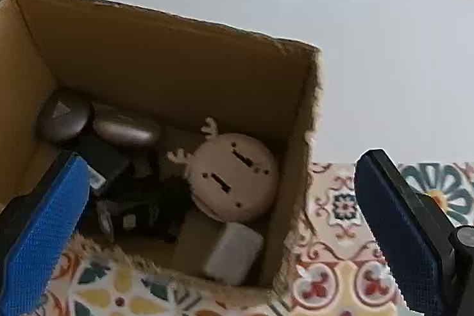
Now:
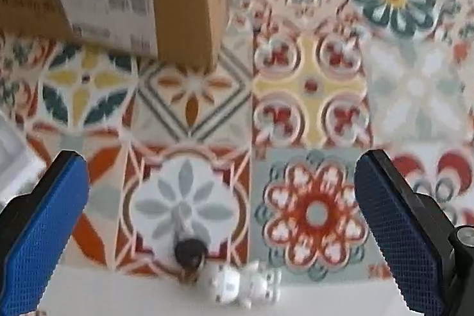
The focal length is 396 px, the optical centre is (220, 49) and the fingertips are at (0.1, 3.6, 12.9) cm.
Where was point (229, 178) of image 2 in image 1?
out of view
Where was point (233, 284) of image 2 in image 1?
out of view
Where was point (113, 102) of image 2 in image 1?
out of view
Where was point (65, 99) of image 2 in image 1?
out of view
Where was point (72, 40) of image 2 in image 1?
[100, 257]
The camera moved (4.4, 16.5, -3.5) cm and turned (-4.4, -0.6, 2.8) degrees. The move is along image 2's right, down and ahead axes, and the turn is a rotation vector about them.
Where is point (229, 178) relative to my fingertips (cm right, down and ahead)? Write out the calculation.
Same point in image 1: out of view, so can't triangulate
Depth ≈ 27.1 cm
Right of the camera ≈ 0.6 cm
Down from the camera ≈ 9.2 cm
Offset = (right, down, depth) − fingertips = (0.6, 9.2, 27.1) − (0.1, 3.6, 12.9) = (0.5, 5.6, 14.2) cm
Between the fingers? no
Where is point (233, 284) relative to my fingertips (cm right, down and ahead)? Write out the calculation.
Same point in image 1: out of view, so can't triangulate
Depth ≈ 20.8 cm
Right of the camera ≈ 0.8 cm
Down from the camera ≈ 14.1 cm
Offset = (right, down, depth) − fingertips = (0.8, 14.1, 20.8) − (0.1, 3.6, 12.9) = (0.7, 10.5, 7.9) cm
Between the fingers? no
